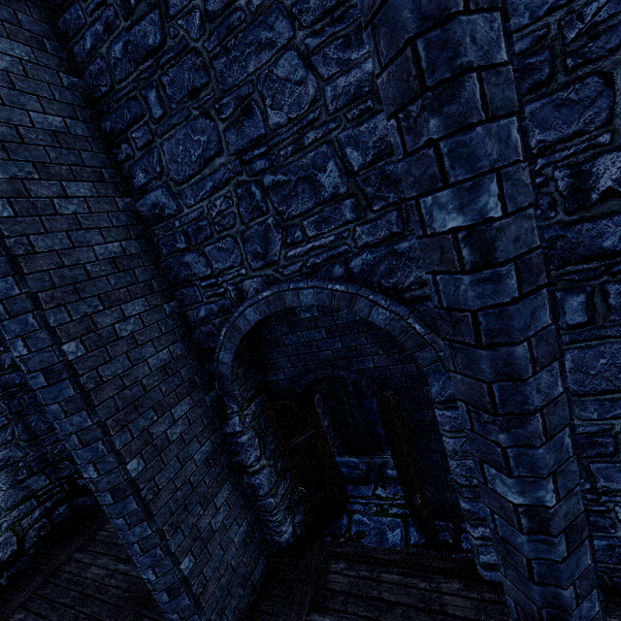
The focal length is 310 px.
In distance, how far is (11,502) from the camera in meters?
7.03

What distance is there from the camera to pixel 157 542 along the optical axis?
3.67m

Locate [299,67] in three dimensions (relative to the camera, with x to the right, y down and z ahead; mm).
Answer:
(-108, -2344, 2994)

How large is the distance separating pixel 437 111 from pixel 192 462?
4684 millimetres

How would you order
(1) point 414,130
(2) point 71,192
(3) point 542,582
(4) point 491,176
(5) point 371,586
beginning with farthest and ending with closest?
(5) point 371,586, (2) point 71,192, (3) point 542,582, (1) point 414,130, (4) point 491,176

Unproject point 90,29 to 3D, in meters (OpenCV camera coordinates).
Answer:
(-2.60, -3.33, 3.68)

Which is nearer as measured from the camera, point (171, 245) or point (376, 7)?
point (376, 7)

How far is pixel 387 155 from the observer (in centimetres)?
296

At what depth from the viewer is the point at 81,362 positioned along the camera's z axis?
3.31m

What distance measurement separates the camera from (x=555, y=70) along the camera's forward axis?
2.36 m

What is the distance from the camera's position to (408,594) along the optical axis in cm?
416

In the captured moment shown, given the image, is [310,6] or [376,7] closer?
[376,7]

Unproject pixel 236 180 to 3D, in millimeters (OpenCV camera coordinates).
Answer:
(-864, -1508, 3615)

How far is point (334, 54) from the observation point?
2.86 metres

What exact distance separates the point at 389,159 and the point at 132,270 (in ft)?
11.1

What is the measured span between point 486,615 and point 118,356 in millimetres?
5351

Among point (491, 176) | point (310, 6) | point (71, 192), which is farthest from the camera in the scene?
point (71, 192)

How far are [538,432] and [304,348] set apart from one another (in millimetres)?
3549

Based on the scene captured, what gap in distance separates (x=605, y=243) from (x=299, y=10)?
3.38 m

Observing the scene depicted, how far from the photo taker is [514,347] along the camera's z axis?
1.41 metres

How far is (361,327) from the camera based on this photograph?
4.37 metres

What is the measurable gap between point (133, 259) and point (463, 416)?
416 cm

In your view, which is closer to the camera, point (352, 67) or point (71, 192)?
point (352, 67)
